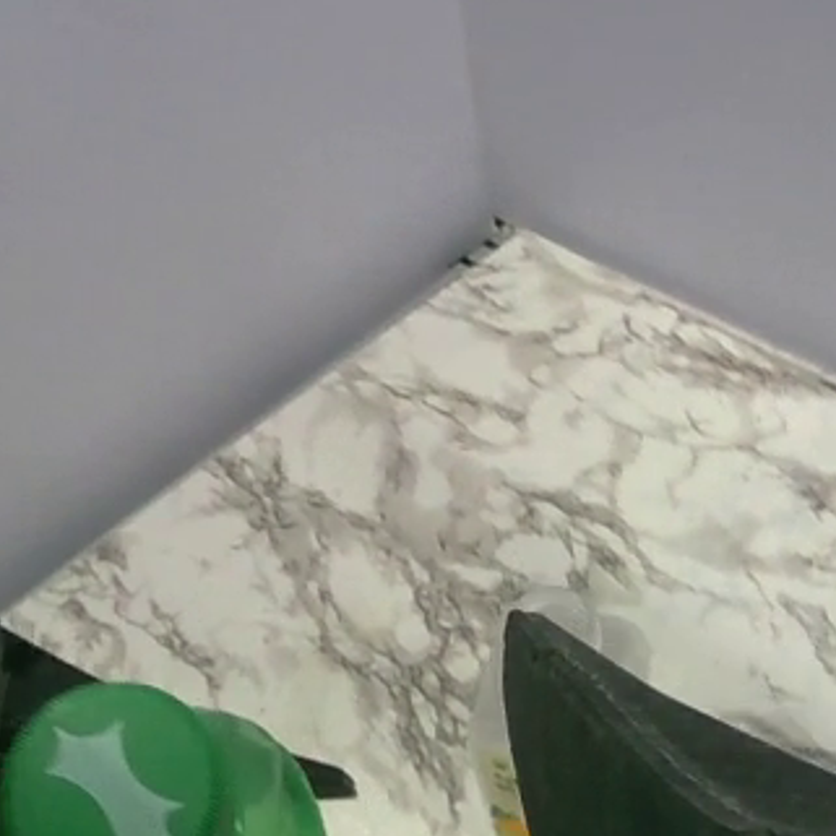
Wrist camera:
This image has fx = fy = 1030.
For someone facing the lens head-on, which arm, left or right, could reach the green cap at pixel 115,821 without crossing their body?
right
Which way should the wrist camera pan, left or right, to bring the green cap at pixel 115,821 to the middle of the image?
left
